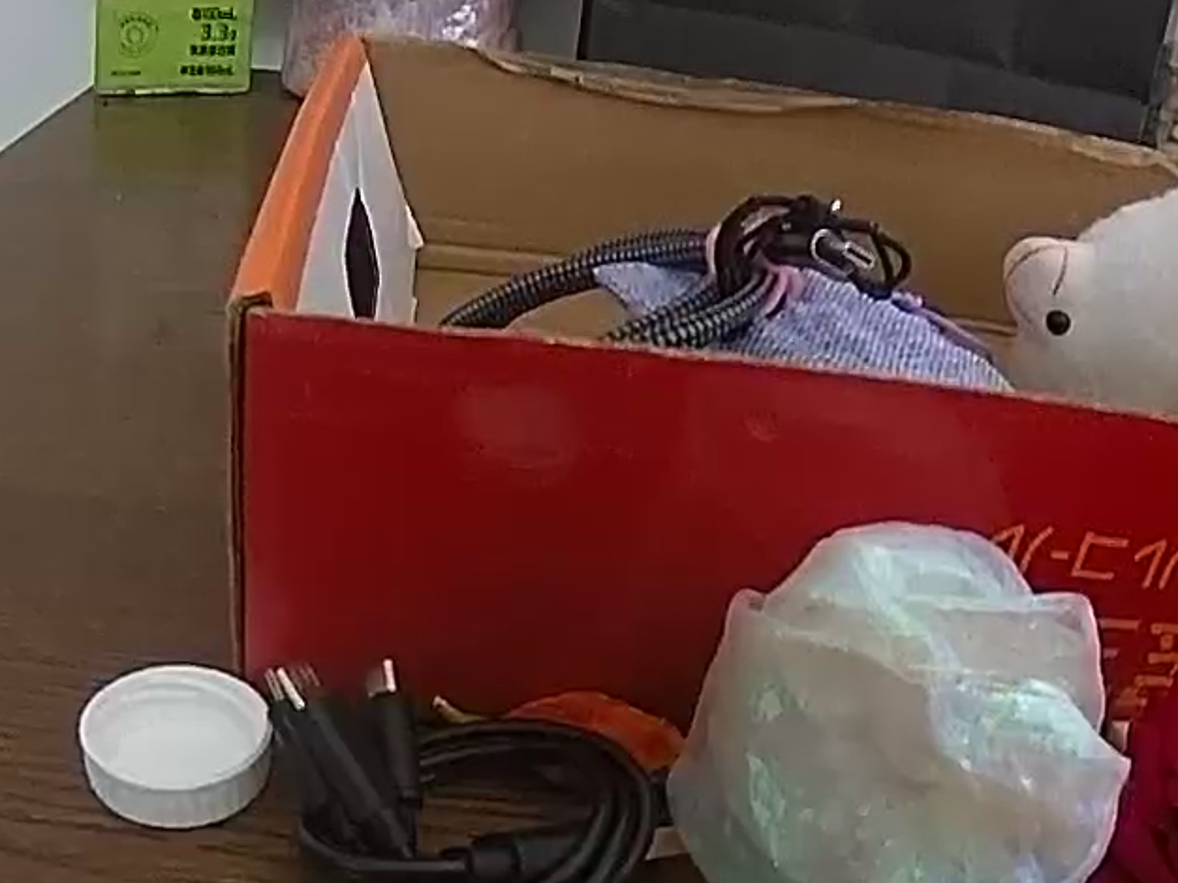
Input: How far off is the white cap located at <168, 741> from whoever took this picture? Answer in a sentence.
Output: It's 211 millimetres away.
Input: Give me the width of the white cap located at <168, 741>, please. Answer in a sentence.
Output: It measures about 29 millimetres.
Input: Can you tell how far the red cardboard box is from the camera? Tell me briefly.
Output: Roughly 208 millimetres.
